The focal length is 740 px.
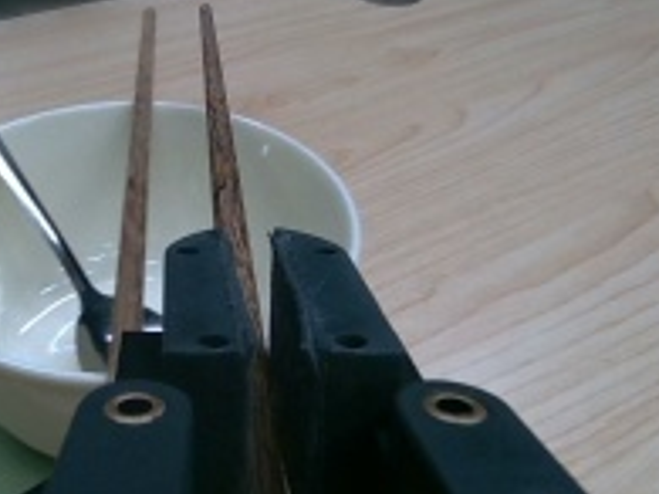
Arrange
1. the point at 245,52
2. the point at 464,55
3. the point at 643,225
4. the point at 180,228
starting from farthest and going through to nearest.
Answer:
the point at 464,55 > the point at 245,52 > the point at 643,225 > the point at 180,228

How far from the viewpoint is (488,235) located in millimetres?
323

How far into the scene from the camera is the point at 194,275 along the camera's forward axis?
0.298 feet

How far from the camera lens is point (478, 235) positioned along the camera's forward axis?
0.322 metres

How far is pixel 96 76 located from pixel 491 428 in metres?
0.370

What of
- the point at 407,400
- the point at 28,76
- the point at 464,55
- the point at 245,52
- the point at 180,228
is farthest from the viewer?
the point at 464,55

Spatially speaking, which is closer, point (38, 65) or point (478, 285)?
point (478, 285)

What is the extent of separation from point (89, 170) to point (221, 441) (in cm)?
17.5

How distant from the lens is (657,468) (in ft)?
0.790

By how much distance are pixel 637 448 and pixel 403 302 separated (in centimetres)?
8.5

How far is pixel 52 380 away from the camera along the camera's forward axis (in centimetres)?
14.0

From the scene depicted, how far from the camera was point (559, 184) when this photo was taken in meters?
0.362

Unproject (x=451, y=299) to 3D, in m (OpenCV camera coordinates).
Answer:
(0.043, 0.020, 0.287)

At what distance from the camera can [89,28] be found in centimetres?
44.1

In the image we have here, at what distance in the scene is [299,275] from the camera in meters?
0.093

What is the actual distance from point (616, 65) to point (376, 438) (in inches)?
17.65

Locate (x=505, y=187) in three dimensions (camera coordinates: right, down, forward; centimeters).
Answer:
(7.6, -2.7, 35.5)

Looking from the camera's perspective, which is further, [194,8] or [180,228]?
[194,8]

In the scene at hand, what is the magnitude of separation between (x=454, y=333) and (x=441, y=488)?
21.2cm

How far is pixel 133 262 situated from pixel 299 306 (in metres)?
0.083

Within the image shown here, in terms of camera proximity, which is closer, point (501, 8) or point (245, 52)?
point (245, 52)

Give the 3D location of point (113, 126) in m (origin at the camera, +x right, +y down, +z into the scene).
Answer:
(-0.070, -0.039, 0.231)

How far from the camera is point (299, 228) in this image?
22.0cm
